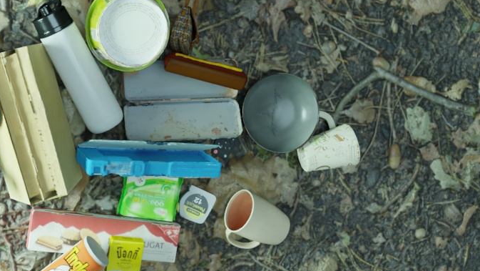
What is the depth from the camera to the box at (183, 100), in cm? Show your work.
Opposite edges: (124, 110), (240, 110)
Real size parallel to the image plane ≈ 21.1 cm
Size in pixels = 240 − 124 = 116 px
Focal length ≈ 650 px
Depth = focal length × real size / size in pixels = 650 × 21.1 / 116 = 118.2 cm
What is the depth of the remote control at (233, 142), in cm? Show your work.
Opposite edges: (240, 110), (226, 162)
Real size parallel to the image plane ≈ 10.1 cm
Size in pixels = √((240 − 226)² + (162 − 110)²) = 54 px
Depth = focal length × real size / size in pixels = 650 × 10.1 / 54 = 121.6 cm
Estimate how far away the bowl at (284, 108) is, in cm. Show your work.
Opposite edges: (280, 73), (280, 153)
Real size parallel to the image plane ≈ 14.9 cm
Size in pixels = 153 − 73 = 80 px
Depth = focal length × real size / size in pixels = 650 × 14.9 / 80 = 121.1 cm
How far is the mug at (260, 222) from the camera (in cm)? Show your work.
Opposite edges: (223, 220), (289, 220)
Real size parallel to the image plane ≈ 12.5 cm
Size in pixels = 289 − 223 = 66 px
Depth = focal length × real size / size in pixels = 650 × 12.5 / 66 = 123.1 cm
